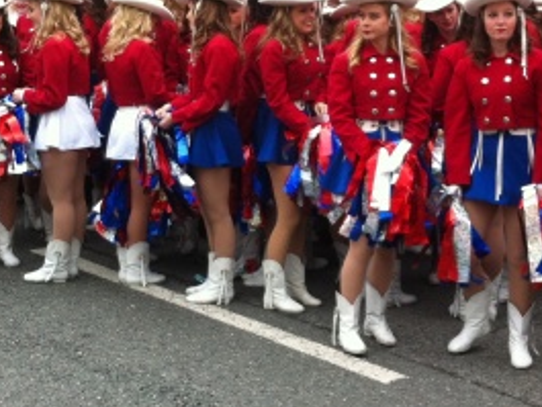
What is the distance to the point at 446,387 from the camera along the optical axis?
5.21 meters

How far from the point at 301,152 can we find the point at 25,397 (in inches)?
78.5

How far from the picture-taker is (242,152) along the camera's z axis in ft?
21.4

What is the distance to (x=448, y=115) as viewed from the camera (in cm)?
544

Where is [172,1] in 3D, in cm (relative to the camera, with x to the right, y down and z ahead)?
(-67, -138, 749)

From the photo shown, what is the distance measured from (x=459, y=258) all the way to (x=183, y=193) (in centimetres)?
196

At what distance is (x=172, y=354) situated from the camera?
5.65 m

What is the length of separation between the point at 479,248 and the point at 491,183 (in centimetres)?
34

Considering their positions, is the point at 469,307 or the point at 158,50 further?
the point at 158,50

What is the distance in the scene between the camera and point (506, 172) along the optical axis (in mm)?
5301

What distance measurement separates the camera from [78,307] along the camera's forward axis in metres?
6.51

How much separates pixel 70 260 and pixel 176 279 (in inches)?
27.4

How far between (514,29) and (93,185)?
14.3 feet

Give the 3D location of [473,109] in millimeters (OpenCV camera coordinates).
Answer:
(983, -457, 5372)

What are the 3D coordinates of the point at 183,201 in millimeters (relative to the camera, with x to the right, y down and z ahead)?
(-546, -15, 6907)

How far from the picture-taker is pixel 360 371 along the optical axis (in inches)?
213

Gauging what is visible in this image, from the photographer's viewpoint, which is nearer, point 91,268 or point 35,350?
point 35,350

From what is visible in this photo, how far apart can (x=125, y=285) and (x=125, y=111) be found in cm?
113

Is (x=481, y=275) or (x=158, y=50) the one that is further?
(x=158, y=50)

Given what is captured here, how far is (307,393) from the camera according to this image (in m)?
5.10

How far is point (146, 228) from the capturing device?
6.96m
